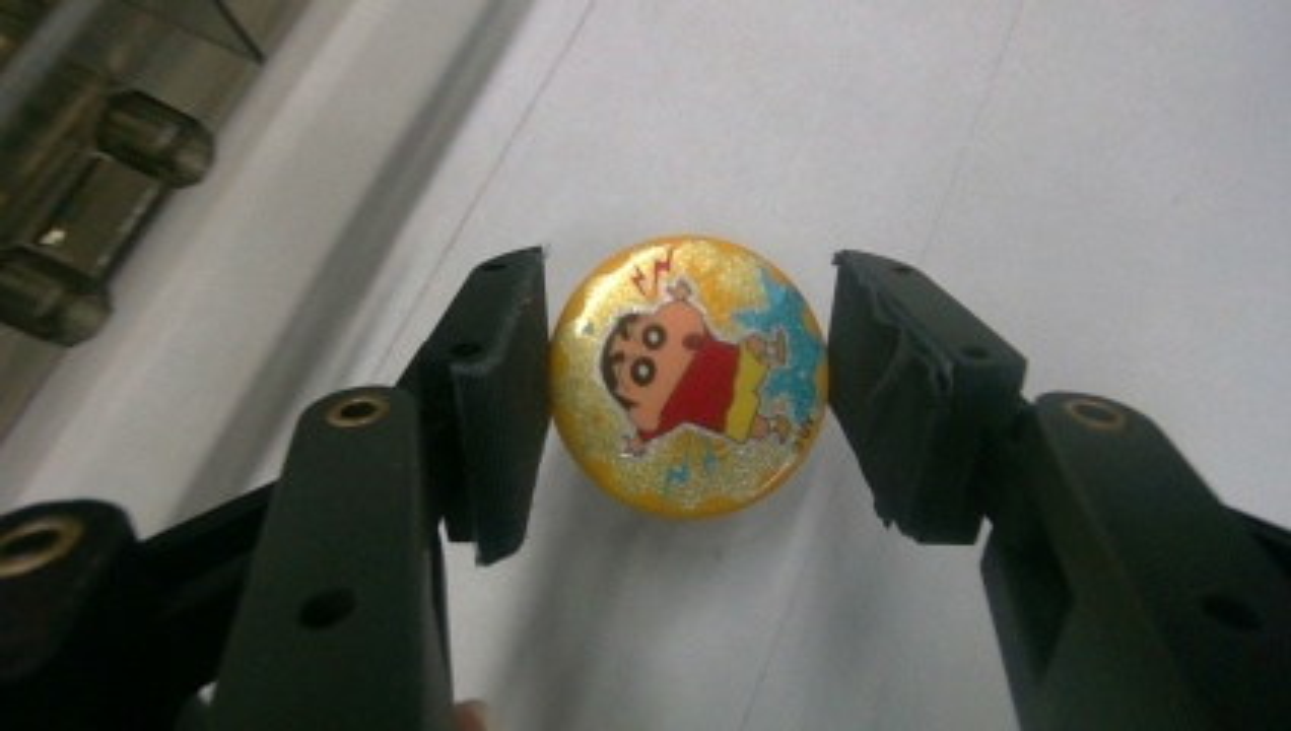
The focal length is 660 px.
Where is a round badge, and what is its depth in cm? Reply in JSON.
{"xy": [686, 342], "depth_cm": 9.3}
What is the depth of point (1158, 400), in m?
0.133
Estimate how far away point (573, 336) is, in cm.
9.3
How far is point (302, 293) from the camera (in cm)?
13.5
